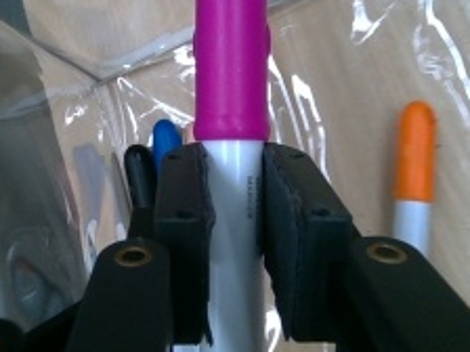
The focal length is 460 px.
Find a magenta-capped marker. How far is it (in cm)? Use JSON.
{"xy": [231, 38], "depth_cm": 10.8}
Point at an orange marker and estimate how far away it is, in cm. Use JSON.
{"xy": [414, 185], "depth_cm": 20.5}
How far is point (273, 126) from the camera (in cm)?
23.9
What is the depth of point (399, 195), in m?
0.209
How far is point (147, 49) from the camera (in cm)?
25.8
